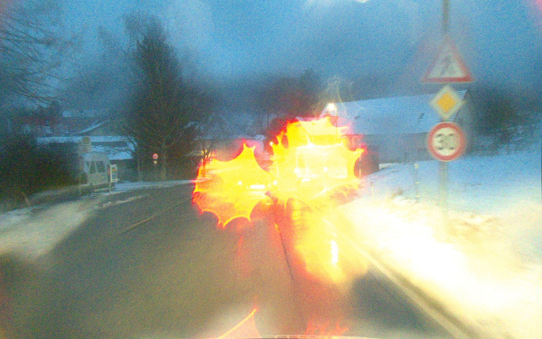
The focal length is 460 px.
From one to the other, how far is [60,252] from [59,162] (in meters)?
16.1

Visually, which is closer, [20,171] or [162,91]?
[20,171]

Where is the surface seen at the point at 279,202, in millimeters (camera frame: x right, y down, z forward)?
(140, 1206, 16321)

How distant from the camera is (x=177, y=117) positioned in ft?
149

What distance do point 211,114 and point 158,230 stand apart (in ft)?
94.0

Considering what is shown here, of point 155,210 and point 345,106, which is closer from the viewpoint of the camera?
point 155,210

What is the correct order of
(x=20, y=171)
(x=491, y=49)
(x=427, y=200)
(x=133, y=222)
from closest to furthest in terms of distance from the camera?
(x=491, y=49)
(x=427, y=200)
(x=133, y=222)
(x=20, y=171)

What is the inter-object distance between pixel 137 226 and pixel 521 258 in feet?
35.7

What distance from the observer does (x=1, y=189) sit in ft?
60.5

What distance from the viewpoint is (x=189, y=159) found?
5248 cm

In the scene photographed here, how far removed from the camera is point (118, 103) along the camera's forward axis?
3964 cm

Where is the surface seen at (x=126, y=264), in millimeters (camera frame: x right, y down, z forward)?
(-2565, 1609, 7846)

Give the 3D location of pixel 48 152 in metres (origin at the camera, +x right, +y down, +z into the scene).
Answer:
(-11.56, -0.71, 23.19)

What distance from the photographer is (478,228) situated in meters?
7.52

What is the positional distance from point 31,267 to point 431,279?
696cm

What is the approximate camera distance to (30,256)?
351 inches

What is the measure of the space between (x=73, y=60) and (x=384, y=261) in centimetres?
942

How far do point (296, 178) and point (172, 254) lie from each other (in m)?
19.9

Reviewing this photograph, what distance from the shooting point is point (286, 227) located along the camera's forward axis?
1167cm

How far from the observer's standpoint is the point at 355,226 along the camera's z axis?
10.8 metres

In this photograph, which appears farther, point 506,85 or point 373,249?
point 373,249

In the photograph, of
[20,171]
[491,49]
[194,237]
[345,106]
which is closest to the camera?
[491,49]

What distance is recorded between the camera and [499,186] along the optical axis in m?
15.4
